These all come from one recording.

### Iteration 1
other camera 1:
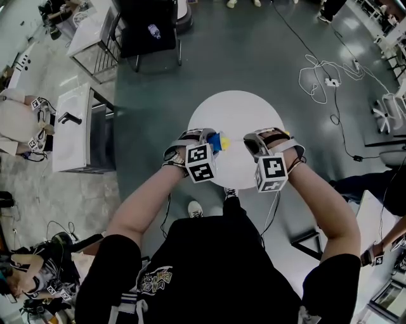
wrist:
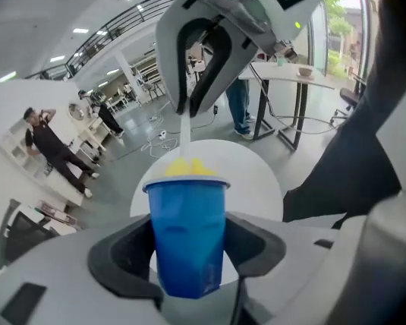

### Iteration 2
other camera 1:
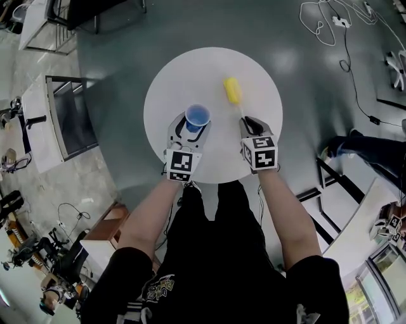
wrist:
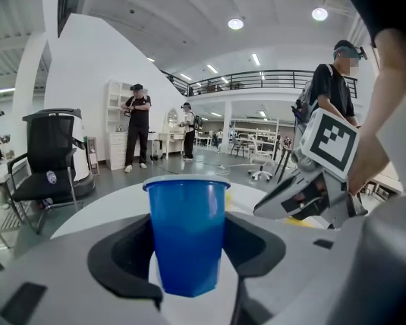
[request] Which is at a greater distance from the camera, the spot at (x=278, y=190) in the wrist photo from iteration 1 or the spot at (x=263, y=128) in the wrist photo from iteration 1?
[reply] spot at (x=263, y=128) in the wrist photo from iteration 1
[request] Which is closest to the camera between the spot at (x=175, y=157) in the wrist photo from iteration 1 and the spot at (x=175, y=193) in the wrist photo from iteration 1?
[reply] spot at (x=175, y=193) in the wrist photo from iteration 1
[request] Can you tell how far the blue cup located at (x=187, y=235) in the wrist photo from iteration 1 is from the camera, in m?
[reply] 0.057
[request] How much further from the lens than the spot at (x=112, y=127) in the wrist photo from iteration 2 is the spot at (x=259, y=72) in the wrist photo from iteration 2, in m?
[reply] 1.719
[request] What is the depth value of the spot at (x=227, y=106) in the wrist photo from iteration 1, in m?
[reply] 2.119
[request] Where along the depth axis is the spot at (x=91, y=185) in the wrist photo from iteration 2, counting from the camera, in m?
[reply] 1.022
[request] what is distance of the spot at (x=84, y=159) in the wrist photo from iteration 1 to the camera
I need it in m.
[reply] 1.705
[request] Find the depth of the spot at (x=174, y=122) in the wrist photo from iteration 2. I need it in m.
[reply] 3.594
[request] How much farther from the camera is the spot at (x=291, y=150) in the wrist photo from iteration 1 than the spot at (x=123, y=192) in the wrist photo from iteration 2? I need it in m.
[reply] 0.995
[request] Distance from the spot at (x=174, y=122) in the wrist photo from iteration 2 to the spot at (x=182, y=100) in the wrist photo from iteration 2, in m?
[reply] 0.924
